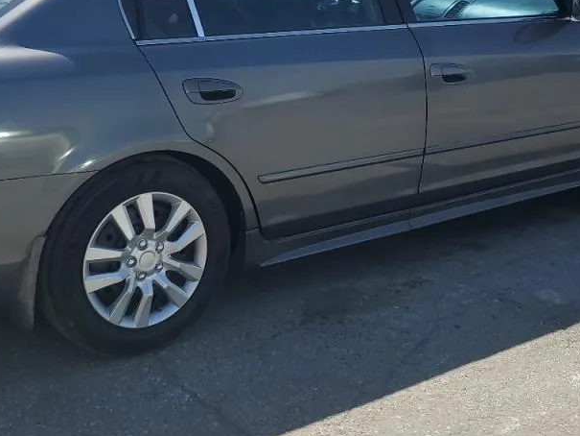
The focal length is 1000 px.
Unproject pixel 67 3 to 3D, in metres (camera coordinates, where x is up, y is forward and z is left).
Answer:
(0.73, 3.33, 0.76)

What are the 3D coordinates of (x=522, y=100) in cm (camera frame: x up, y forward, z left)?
(52, 444, -102)

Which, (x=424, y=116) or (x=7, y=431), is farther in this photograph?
(x=424, y=116)

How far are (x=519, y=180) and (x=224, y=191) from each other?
159 centimetres

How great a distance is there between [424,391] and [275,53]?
4.29 ft

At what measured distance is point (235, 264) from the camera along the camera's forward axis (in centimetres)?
388

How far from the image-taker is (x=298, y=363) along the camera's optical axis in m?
3.56

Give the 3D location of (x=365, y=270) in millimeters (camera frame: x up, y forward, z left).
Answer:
(-222, 4373, -324)

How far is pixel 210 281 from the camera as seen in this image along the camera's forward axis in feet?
12.0

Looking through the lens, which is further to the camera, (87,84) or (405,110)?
(405,110)

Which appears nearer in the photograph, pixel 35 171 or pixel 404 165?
pixel 35 171

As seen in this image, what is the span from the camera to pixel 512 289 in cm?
420

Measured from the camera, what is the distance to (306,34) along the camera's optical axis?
151 inches

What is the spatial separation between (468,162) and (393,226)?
0.45 m

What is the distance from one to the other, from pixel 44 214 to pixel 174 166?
1.65ft

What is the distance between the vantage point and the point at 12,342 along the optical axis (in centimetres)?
365

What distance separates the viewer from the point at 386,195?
4.10 m

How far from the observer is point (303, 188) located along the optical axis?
3820 millimetres

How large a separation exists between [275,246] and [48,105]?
3.62 ft

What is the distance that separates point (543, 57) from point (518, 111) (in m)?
0.29

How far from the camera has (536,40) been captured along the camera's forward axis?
4.51 meters
